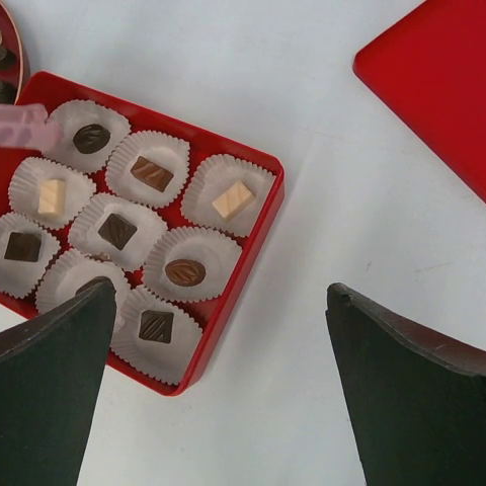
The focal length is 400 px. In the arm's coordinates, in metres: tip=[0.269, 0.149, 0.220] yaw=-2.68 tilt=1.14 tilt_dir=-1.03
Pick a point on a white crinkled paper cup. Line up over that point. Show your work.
White crinkled paper cup: at (13, 277)
Going straight down, the gripper lands at: (261, 320)
Gap right in the image ≈ -0.228 m
Gap up in the image ≈ 0.041 m
Image right, in the arm's axes = (cos(yaw), sin(yaw)) = (cos(-2.68), sin(-2.68)) = (-0.895, -0.445)
Image up, in the arm's axes = (-sin(yaw), cos(yaw)) = (0.445, -0.895)
Move = gap right × image right + gap up × image up = -0.228 × (-0.895, -0.445) + 0.041 × (0.445, -0.895) = (0.222, 0.065) m
Goal = tip + move = (0.269, 0.149) + (0.222, 0.065) = (0.491, 0.214) m
Length of the move = √(0.222² + 0.065²) = 0.231 m
Lined up before the move (within 0.02 m)? 0.231 ≥ 0.02, so no
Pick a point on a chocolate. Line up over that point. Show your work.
Chocolate: at (147, 171)
Going straight down, the gripper lands at: (261, 320)
Gap right in the image ≈ -0.100 m
Gap up in the image ≈ 0.137 m
Image right, in the arm's axes = (cos(yaw), sin(yaw)) = (cos(-2.68), sin(-2.68)) = (-0.895, -0.445)
Image up, in the arm's axes = (-sin(yaw), cos(yaw)) = (0.445, -0.895)
Move = gap right × image right + gap up × image up = -0.100 × (-0.895, -0.445) + 0.137 × (0.445, -0.895) = (0.150, -0.078) m
Goal = tip + move = (0.269, 0.149) + (0.150, -0.078) = (0.419, 0.071) m
Length of the move = √(0.150² + (-0.078)²) = 0.169 m
Lined up before the move (within 0.02 m)? 0.169 ≥ 0.02, so no
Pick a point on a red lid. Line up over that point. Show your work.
Red lid: at (455, 68)
Going straight down, the gripper lands at: (261, 320)
Gap right in the image ≈ 0.183 m
Gap up in the image ≈ 0.222 m
Image right, in the arm's axes = (cos(yaw), sin(yaw)) = (cos(-2.68), sin(-2.68)) = (-0.895, -0.445)
Image up, in the arm's axes = (-sin(yaw), cos(yaw)) = (0.445, -0.895)
Move = gap right × image right + gap up × image up = 0.183 × (-0.895, -0.445) + 0.222 × (0.445, -0.895) = (-0.065, -0.280) m
Goal = tip + move = (0.269, 0.149) + (-0.065, -0.280) = (0.204, -0.131) m
Length of the move = √((-0.065)² + (-0.280)²) = 0.287 m
Lined up before the move (within 0.02 m)? 0.287 ≥ 0.02, so no
